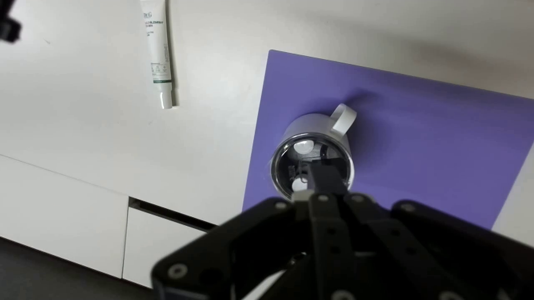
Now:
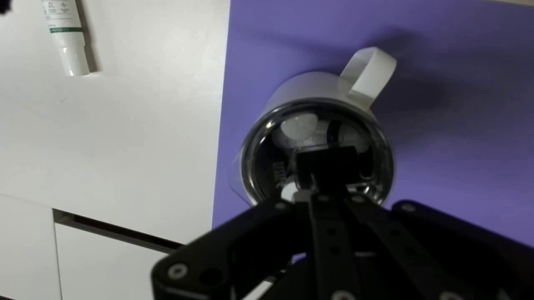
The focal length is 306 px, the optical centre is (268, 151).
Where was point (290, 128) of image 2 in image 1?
[299, 148]
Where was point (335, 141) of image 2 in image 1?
[325, 155]
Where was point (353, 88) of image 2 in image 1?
[333, 127]
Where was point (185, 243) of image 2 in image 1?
[221, 225]
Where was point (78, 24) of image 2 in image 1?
[170, 77]
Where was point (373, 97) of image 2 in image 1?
[343, 133]
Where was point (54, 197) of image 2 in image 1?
[135, 188]
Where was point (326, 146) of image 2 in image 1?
[319, 157]
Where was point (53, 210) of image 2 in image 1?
[129, 197]
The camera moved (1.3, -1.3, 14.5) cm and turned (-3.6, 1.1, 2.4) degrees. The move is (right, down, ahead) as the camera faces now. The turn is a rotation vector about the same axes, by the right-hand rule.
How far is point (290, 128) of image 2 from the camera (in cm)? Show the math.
Match in image 1: (299, 148)
Lens distortion: small
Corrected for the turn = (299, 148) rotated by (3.6, -1.1, -2.4) degrees = (293, 128)
Parallax in x = 293 - 290 = 3 px, too small to triangulate
Depth by eye: about 17.1 cm
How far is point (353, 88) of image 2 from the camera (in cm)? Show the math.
Match in image 1: (333, 127)
Lens distortion: small
Corrected for the turn = (333, 127) rotated by (3.6, -1.1, -2.4) degrees = (326, 105)
Parallax in x = 326 - 353 = -27 px
Pixels from centre = 326 - 268 = 58 px
Depth = (focal length * move right - pixels from centre * move ahead) / parallax = (306 * 1.3 - 58 * 14.5) / (-27) = (397.8 - 841) / (-27) = -443.2 / (-27) = 16.4 cm
